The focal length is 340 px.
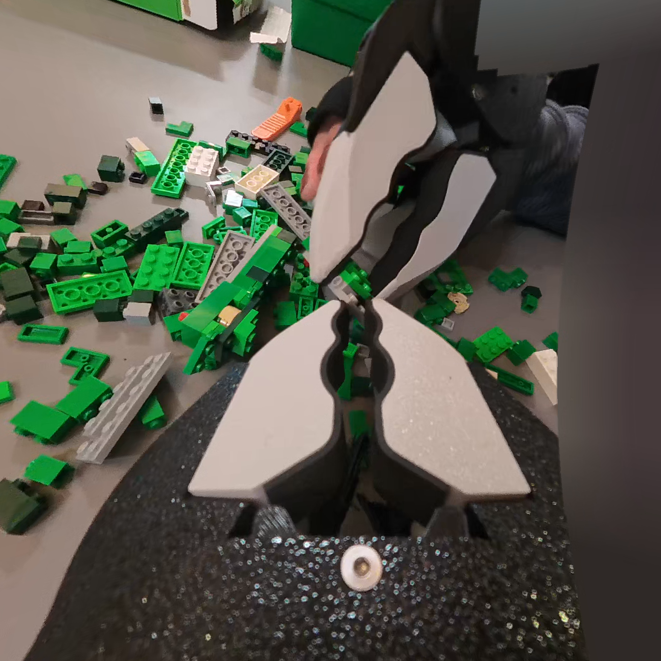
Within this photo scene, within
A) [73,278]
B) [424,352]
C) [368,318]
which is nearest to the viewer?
[424,352]

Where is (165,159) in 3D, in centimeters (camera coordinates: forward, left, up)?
(24.5, 11.1, 11.6)

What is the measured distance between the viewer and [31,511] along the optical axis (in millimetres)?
123

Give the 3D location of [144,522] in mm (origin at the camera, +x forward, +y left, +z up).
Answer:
(62, 31, -33)

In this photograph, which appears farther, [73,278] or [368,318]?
[73,278]

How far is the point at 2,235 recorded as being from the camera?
185 mm

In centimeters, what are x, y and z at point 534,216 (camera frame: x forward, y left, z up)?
(29.4, -18.5, 10.2)

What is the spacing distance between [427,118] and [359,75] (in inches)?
1.27

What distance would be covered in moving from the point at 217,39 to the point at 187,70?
0.10 m

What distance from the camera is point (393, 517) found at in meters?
0.15

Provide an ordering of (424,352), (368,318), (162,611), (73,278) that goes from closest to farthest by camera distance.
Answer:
(162,611) → (424,352) → (368,318) → (73,278)

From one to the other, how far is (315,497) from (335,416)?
1.7cm

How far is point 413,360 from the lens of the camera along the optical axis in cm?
9.4

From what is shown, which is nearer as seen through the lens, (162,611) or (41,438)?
(162,611)

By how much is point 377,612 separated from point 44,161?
294 mm

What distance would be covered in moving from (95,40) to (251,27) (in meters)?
0.19

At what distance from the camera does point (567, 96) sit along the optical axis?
846 mm

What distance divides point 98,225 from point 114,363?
0.09 metres

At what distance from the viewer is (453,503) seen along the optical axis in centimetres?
6.1

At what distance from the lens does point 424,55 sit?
132 mm

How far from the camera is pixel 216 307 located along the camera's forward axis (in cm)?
16.1

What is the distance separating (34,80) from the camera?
273 mm

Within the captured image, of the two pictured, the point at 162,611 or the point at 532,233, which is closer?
the point at 162,611
